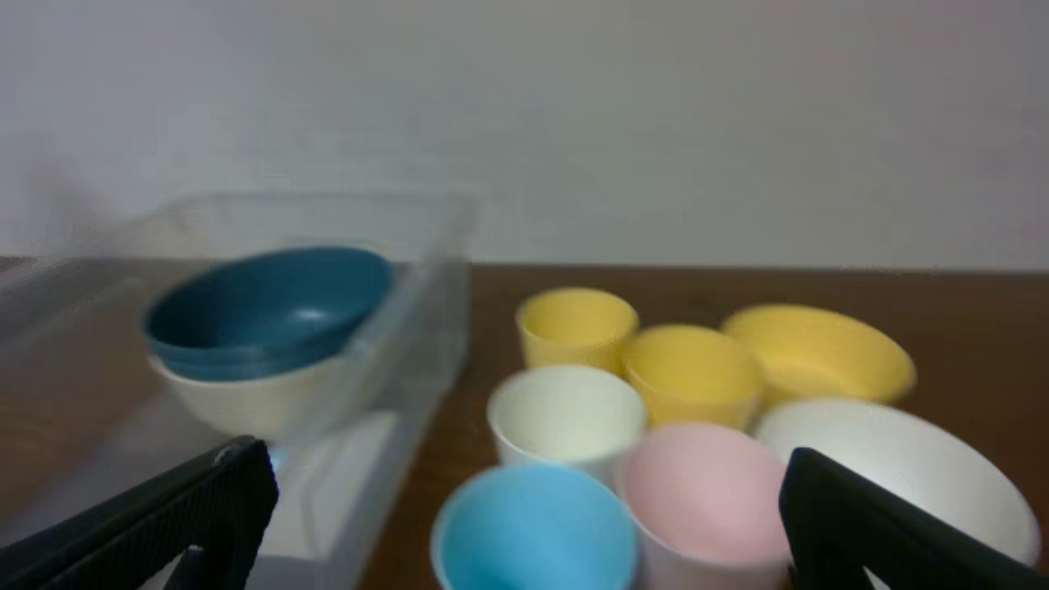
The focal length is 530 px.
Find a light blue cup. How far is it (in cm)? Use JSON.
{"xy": [533, 526], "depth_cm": 24.6}
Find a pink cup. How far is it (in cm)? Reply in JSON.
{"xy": [697, 477], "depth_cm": 25.8}
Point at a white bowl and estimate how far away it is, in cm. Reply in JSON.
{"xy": [902, 451], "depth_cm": 30.6}
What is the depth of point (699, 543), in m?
0.26
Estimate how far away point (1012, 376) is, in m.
0.41
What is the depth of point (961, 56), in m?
0.49
